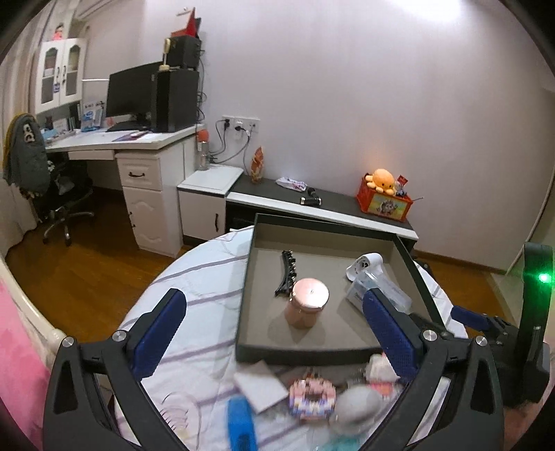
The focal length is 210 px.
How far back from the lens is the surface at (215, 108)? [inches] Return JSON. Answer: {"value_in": 47.0}
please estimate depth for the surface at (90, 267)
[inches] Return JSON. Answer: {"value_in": 39.2}
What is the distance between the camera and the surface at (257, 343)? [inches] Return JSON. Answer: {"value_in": 9.1}
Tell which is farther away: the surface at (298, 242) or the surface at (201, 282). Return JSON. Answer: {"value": "surface at (298, 242)"}
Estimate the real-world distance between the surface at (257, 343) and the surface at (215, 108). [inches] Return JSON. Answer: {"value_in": 54.0}
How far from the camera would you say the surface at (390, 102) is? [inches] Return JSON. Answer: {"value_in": 39.8}
